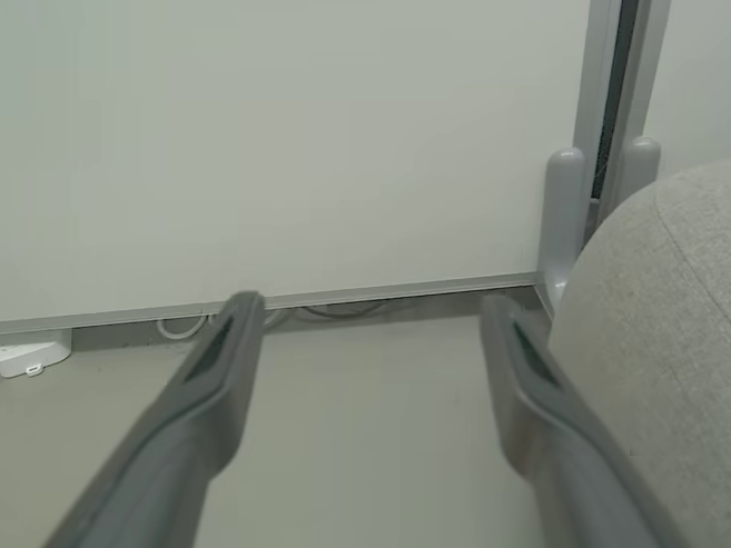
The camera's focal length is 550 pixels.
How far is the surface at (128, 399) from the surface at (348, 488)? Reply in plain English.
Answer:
A straight line from the surface at (128, 399) to the surface at (348, 488) would be 31.2 cm long.
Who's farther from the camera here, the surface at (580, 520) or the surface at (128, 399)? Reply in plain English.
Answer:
Between the surface at (580, 520) and the surface at (128, 399), the object deeper in the scene is the surface at (128, 399).
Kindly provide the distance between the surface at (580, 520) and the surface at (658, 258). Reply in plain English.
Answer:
The real-world distance between the surface at (580, 520) and the surface at (658, 258) is approximately 25.1 cm.
